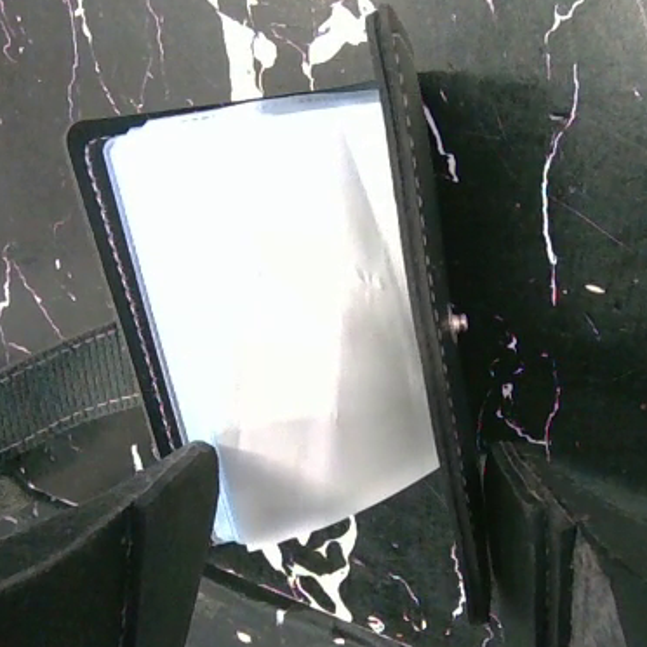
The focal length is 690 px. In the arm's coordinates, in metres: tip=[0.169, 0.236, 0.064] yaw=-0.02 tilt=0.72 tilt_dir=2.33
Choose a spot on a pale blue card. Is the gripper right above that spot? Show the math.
Pale blue card: pixel (273, 336)
Where the gripper would land: (356, 449)
Gap right in the picture ~ -0.017 m
Gap up in the picture ~ 0.025 m
Picture right, in the arm's axes = (cos(yaw), sin(yaw)) = (cos(-0.02), sin(-0.02)) = (1.000, -0.020)
Picture up, in the arm's axes = (-sin(yaw), cos(yaw)) = (0.020, 1.000)
Move = gap right * picture right + gap up * picture up = -0.017 * (1.000, -0.020) + 0.025 * (0.020, 1.000) = (-0.017, 0.025) m
New position = tip + move = (0.169, 0.236) + (-0.017, 0.025) = (0.152, 0.261) m
Length of the move = sqrt((-0.017)**2 + 0.025**2) = 0.030 m
Lined up (within 0.02 m)? 0.030 >= 0.02, so no
